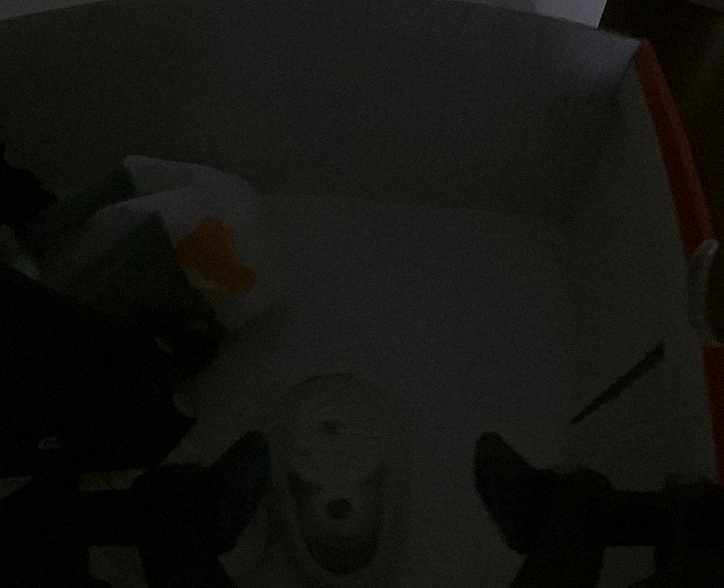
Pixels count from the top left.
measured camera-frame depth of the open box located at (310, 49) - 7.5 inches
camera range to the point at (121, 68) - 7.9 inches
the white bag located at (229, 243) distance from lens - 7.6 inches
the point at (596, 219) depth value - 8.1 inches
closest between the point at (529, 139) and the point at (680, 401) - the point at (680, 401)
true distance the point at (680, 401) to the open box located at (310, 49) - 6.6 inches
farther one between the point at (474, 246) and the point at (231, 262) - the point at (474, 246)
